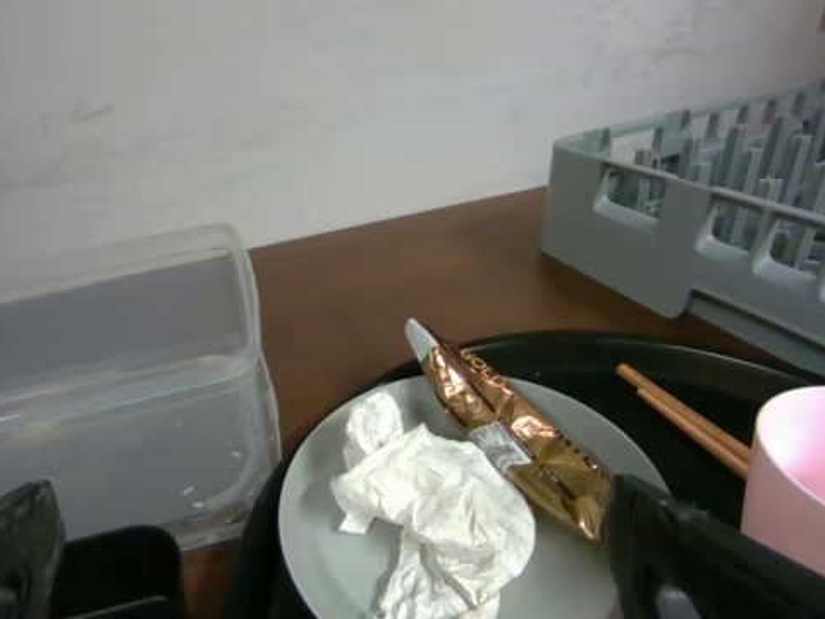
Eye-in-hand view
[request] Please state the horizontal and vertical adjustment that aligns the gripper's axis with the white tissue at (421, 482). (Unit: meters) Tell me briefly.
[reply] You'd move 0.041m right and 0.118m down.
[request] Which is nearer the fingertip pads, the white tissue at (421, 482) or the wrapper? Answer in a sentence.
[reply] The fingertips lie closer to one of the white tissue at (421, 482) and the wrapper: the white tissue.
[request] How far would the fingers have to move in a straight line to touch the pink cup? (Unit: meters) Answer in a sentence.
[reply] The separation between the fingertips and the pink cup measures 0.174m.
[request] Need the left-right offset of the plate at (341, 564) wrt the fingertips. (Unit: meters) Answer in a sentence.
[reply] For the fingers to line up with the plate, the hand should shift 0.003m right.
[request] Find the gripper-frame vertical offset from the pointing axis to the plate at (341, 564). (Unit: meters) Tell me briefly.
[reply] It's 0.156m down.
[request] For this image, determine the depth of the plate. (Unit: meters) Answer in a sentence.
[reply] In this image, the depth of the plate is roughly 0.269m.
